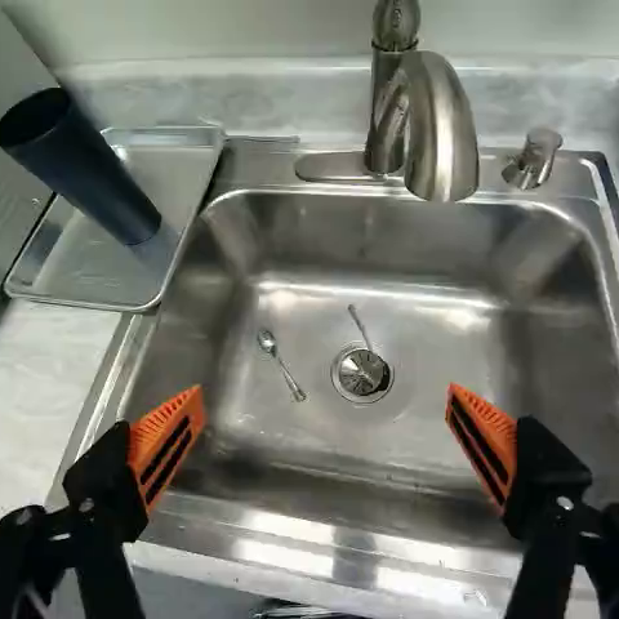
What's the actual width across the tall dark blue cup at (92, 174)?
A) 4.8 cm B) 1.9 cm C) 7.8 cm D) 3.0 cm
C)
closer to camera: the tall dark blue cup at (92, 174) or the faucet at (440, 128)?
A) the faucet B) the tall dark blue cup
A)
What is the depth value of the metal tray at (165, 167)?
A) 14.0 cm B) 92.9 cm C) 49.4 cm D) 26.3 cm
C)
